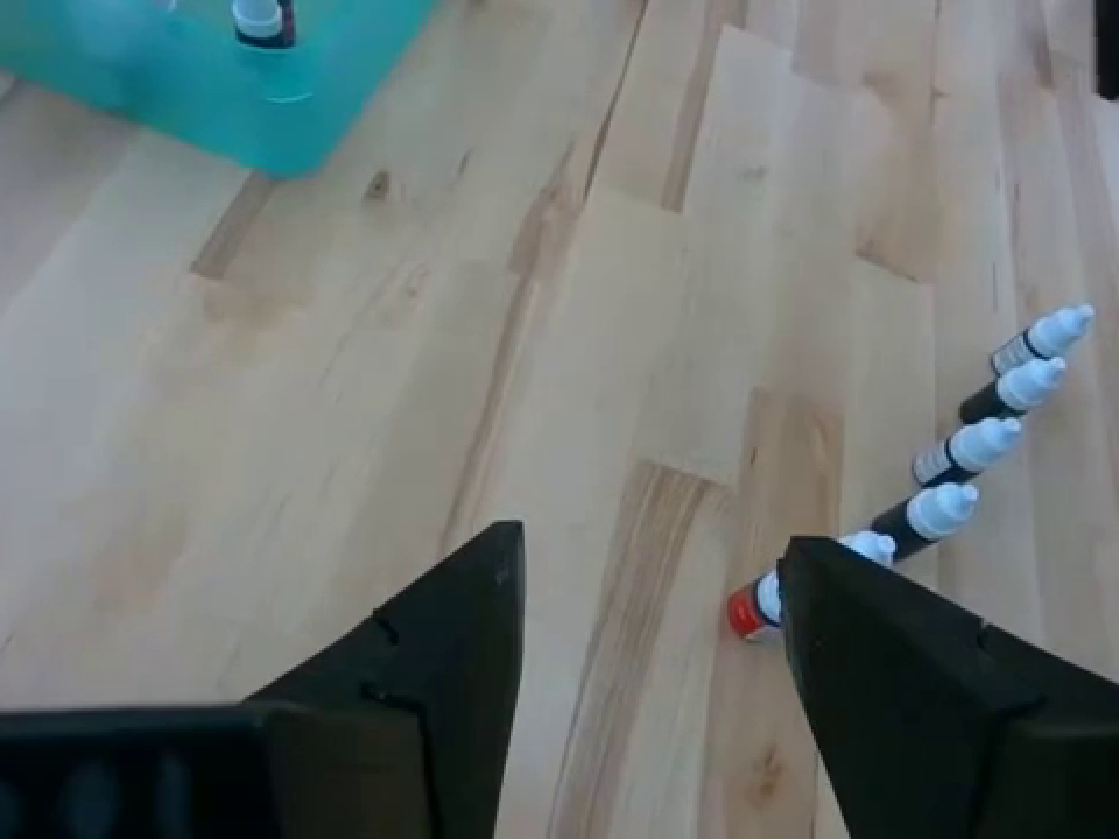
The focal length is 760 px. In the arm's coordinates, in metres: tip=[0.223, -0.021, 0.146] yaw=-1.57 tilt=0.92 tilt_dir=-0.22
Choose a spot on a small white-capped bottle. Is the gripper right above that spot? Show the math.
Small white-capped bottle: at (754, 607)
Where the gripper would land: (498, 726)
Error right in the image ≈ 0.079 m
Error up in the image ≈ 0.037 m
Image right, in the arm's axes = (cos(yaw), sin(yaw)) = (cos(-1.57), sin(-1.57)) = (0.001, -1.000)
Image up, in the arm's axes = (-sin(yaw), cos(yaw)) = (1.000, 0.001)
Move = error right × image right + error up × image up = 0.079 × (0.001, -1.000) + 0.037 × (1.000, 0.001) = (0.037, -0.079) m
Target = tip + move = (0.223, -0.021) + (0.037, -0.079) = (0.260, -0.100) m
Distance to move = √(0.037² + (-0.079)²) = 0.087 m
Lined up (within 0.02 m)? 0.087 ≥ 0.02, so no
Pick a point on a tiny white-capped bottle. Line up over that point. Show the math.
Tiny white-capped bottle: at (1022, 388)
Where the gripper would land: (498, 726)
Error right in the image ≈ 0.199 m
Error up in the image ≈ 0.130 m
Image right, in the arm's axes = (cos(yaw), sin(yaw)) = (cos(-1.57), sin(-1.57)) = (0.001, -1.000)
Image up, in the arm's axes = (-sin(yaw), cos(yaw)) = (1.000, 0.001)
Move = error right × image right + error up × image up = 0.199 × (0.001, -1.000) + 0.130 × (1.000, 0.001) = (0.130, -0.199) m
Target = tip + move = (0.223, -0.021) + (0.130, -0.199) = (0.353, -0.220) m
Distance to move = √(0.130² + (-0.199)²) = 0.238 m
Lined up already (within 0.02 m)? 0.238 ≥ 0.02, so no
